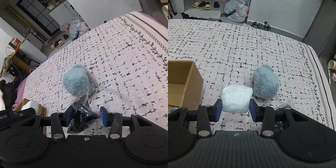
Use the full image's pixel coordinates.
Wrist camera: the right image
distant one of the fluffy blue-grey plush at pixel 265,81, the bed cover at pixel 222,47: the bed cover
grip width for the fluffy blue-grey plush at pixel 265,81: 0.073 metres
